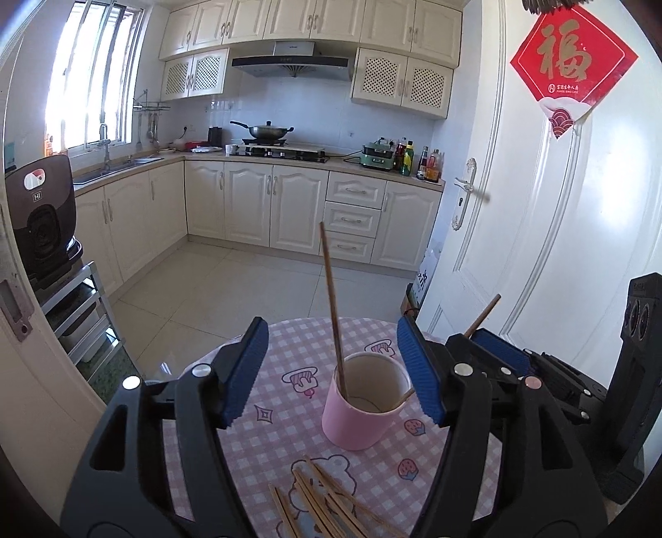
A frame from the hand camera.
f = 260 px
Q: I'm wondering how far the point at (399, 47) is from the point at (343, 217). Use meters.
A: 1.38 m.
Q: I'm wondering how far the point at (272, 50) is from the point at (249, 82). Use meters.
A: 0.42 m.
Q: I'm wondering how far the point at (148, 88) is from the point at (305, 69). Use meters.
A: 1.47 m.
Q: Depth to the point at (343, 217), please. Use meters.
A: 1.83 m.
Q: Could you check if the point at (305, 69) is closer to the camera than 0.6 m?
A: Nope.
